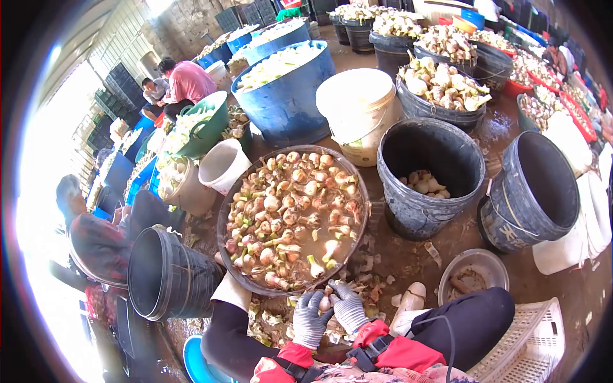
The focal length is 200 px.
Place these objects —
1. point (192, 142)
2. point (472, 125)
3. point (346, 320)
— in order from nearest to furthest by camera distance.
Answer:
point (346, 320), point (472, 125), point (192, 142)

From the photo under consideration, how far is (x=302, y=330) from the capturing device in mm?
384

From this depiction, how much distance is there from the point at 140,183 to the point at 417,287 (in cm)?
223.6

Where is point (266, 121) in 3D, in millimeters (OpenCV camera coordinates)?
(-290, -377, 912)

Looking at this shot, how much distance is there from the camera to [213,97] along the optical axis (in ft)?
3.631

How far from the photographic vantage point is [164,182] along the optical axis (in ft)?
2.646

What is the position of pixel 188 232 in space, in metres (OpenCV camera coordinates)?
(-0.863, 0.226, 1.025)

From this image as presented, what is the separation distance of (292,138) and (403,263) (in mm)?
820

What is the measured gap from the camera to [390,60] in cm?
102.5

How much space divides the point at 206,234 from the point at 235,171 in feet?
1.498

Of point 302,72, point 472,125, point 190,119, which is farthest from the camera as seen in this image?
point 190,119

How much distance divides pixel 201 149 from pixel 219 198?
31.9 cm

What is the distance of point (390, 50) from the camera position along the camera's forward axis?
0.949m

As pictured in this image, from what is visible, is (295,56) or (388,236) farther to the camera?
(295,56)

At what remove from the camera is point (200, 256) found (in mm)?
713

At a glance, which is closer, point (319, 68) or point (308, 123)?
point (319, 68)

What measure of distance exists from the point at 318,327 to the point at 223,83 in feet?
7.957

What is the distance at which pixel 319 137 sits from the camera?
3.386ft

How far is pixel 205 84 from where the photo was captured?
1440 mm

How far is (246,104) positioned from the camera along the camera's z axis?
0.831 metres

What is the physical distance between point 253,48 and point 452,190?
5.250 ft

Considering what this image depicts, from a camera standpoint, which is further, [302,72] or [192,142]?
[192,142]

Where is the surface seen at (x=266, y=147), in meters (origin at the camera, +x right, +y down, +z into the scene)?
(-0.376, -0.320, 1.225)
